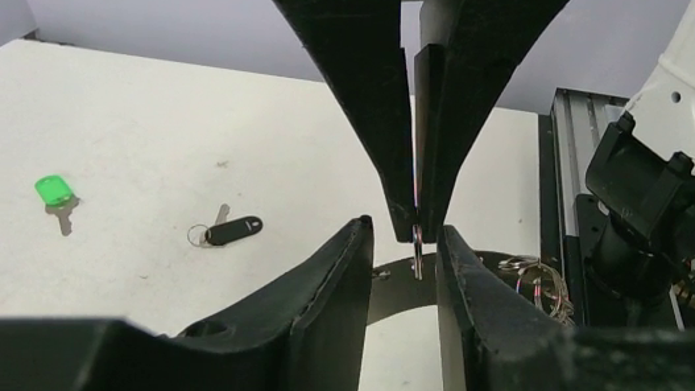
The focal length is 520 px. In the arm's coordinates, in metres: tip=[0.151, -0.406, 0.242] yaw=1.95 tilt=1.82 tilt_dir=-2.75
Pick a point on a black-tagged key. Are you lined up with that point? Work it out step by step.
Black-tagged key: pixel (220, 234)
Going straight down, the gripper lands at: (401, 233)
Error right in the picture ≈ -0.153 m
Error up in the picture ≈ 0.211 m
Picture right, in the arm's axes = (cos(yaw), sin(yaw)) = (cos(1.95), sin(1.95)) = (-0.370, 0.929)
Picture up, in the arm's axes = (-sin(yaw), cos(yaw)) = (-0.929, -0.370)
Move = error right × picture right + error up × picture up = -0.153 × (-0.370, 0.929) + 0.211 × (-0.929, -0.370) = (-0.139, -0.220) m
New position = tip + move = (0.151, -0.406) + (-0.139, -0.220) = (0.012, -0.626) m
Length of the move = √((-0.139)² + (-0.220)²) = 0.260 m
Lined up (within 0.02 m)? 0.260 ≥ 0.02, so no
